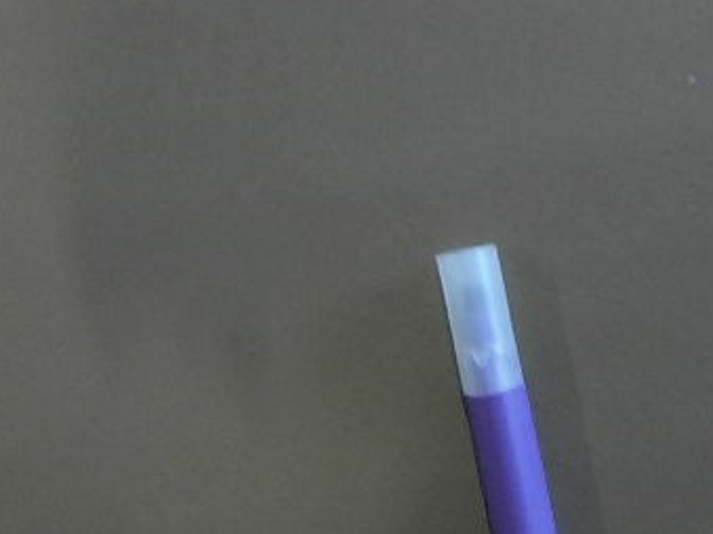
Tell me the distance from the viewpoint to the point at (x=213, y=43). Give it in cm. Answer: 26.8 cm
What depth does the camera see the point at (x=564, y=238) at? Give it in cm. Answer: 24.6 cm
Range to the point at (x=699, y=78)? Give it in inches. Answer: 9.3 in
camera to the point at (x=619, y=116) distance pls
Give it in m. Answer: 0.242 m
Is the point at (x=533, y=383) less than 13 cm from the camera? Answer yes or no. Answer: No
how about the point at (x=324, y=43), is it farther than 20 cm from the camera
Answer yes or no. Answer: Yes
